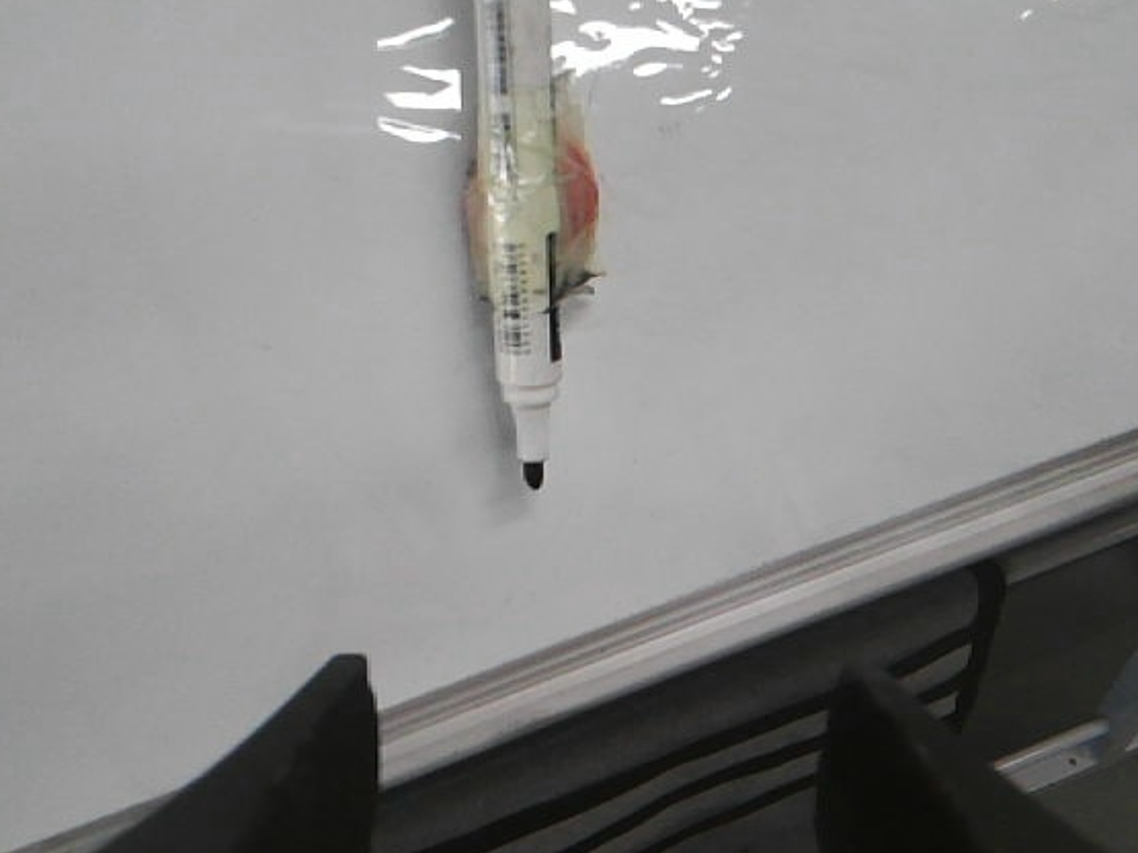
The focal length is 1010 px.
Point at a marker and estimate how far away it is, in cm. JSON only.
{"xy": [515, 238], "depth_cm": 21.5}
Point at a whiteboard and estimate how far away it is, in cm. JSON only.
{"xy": [929, 300], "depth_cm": 26.3}
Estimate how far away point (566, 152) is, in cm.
22.0
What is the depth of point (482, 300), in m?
0.231
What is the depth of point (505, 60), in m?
0.206
